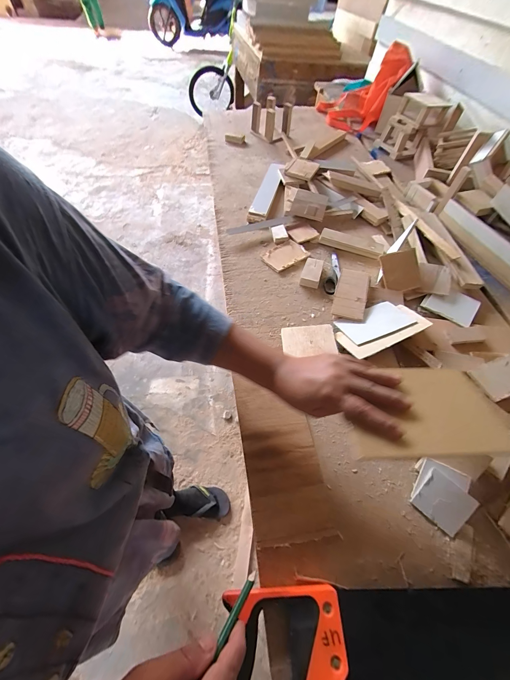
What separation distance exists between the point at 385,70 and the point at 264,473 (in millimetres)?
1240

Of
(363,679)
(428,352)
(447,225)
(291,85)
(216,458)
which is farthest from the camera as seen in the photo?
(291,85)

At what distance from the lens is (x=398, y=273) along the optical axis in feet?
1.773

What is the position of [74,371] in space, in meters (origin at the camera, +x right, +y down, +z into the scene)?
(-0.152, 0.027, 0.227)

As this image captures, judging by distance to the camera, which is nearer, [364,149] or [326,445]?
[326,445]

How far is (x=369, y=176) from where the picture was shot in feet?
2.535

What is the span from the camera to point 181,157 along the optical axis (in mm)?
2385

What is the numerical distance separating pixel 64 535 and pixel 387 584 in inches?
13.33

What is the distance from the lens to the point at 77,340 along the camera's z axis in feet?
0.747

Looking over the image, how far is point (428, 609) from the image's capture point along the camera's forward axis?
0.291m

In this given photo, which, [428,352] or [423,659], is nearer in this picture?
[423,659]

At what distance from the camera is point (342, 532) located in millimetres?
333

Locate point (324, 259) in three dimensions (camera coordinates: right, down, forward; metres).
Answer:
(0.153, -0.177, 0.594)

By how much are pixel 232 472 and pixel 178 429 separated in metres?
0.294

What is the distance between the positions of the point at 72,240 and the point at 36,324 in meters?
0.075

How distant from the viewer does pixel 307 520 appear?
339 mm

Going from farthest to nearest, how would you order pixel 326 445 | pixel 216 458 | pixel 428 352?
pixel 216 458
pixel 428 352
pixel 326 445

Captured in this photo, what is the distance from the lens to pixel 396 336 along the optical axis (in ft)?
1.491

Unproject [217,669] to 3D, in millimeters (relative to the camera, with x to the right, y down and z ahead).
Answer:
(-27, 239, 196)

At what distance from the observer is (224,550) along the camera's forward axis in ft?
3.104

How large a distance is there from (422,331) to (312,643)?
0.437 m

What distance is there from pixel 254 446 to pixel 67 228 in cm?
32.7

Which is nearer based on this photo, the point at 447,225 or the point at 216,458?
the point at 447,225
